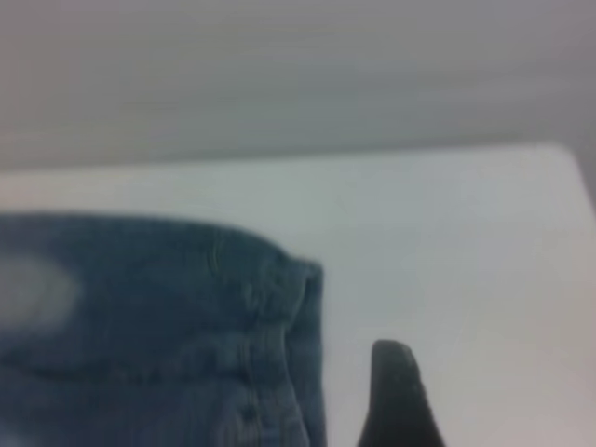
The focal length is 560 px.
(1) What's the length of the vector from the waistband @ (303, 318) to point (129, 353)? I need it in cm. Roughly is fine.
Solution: 17 centimetres or so.
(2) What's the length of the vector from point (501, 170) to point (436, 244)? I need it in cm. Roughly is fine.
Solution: 14 centimetres or so.
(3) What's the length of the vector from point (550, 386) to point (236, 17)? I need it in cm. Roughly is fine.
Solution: 50 centimetres or so.
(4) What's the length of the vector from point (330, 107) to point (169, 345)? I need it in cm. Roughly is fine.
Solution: 38 centimetres or so.
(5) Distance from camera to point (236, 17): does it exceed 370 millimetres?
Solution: yes
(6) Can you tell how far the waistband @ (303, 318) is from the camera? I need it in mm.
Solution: It's 571 millimetres away.
